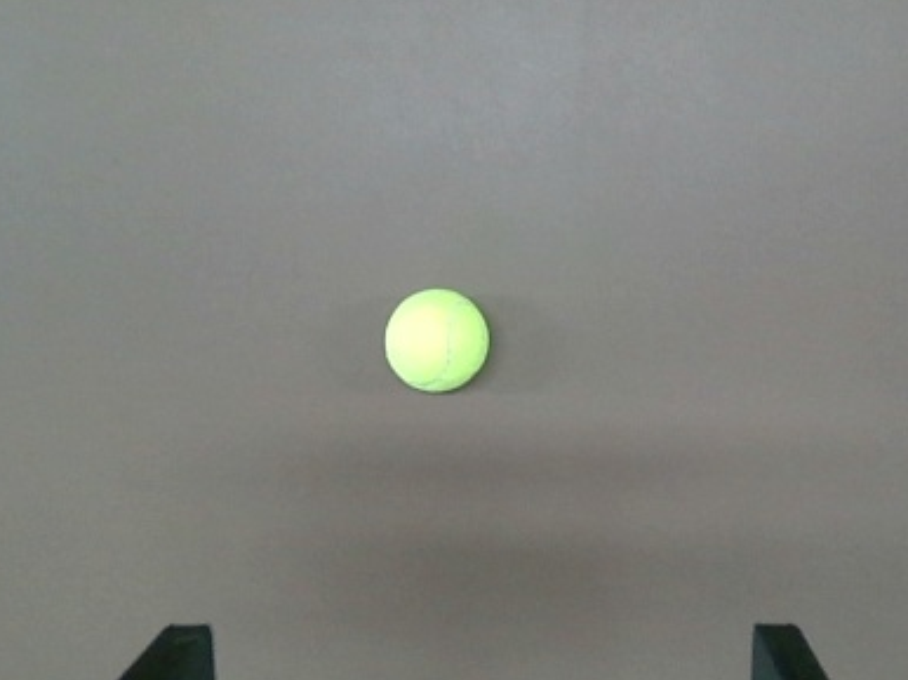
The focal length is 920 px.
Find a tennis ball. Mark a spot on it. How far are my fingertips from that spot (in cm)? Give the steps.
Where the fingertips would meet: pixel (486, 639), depth ~ 16.4 cm
Tennis ball: pixel (434, 332), depth ~ 56.9 cm
Ahead = object depth - fingertip depth = 56.9 - 16.4 = 40.5 cm
Right of the fingertips ~ -5.8 cm
Down from the fingertips ~ -3.9 cm
Straight-line distance = sqrt(ahead**2 + right**2 + down**2) = sqrt(40.5**2 + (-5.8)**2 + (-3.9)**2) = 41.1 cm
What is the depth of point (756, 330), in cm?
61.9
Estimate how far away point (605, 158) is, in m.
0.61
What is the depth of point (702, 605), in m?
0.63
